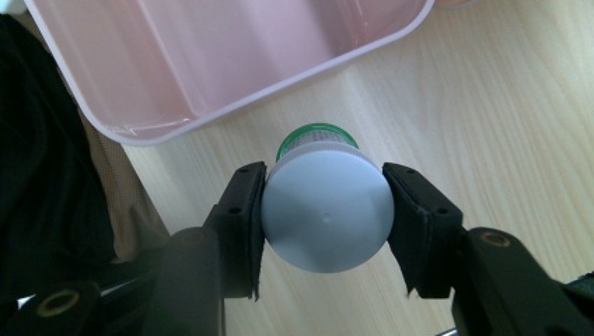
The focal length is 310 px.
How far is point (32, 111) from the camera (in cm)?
29.1
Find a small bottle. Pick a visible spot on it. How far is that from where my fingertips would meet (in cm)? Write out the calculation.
Where the fingertips would meet: pixel (320, 185), depth ≈ 11.2 cm
Small bottle: pixel (327, 198), depth ≈ 8.0 cm
Forward = object depth − fingertip depth = 8.0 − 11.2 = -3.2 cm
Right of the fingertips ≈ -0.1 cm
Down from the fingertips ≈ 0.1 cm
Distance = √(forward² + right² + down²) = √((-3.2)² + (-0.1)² + 0.1²) = 3.2 cm
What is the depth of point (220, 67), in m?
0.247
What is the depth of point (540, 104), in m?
0.254
